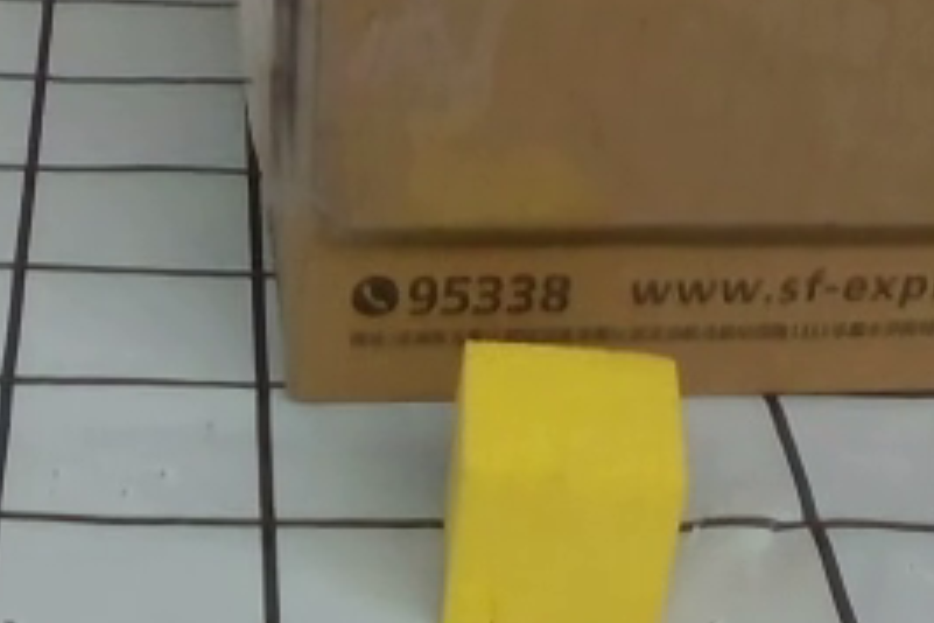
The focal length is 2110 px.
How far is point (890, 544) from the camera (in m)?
0.38
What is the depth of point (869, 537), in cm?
37.6
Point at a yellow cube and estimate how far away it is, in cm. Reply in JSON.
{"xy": [564, 491], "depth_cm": 33.6}
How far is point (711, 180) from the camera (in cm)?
36.8
